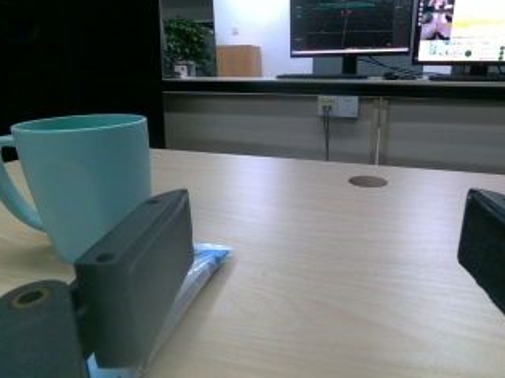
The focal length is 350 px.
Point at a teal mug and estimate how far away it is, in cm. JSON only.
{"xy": [82, 151], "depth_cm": 22.4}
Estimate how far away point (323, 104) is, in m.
1.458
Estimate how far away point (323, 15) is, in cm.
170.1
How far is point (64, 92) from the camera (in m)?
1.281
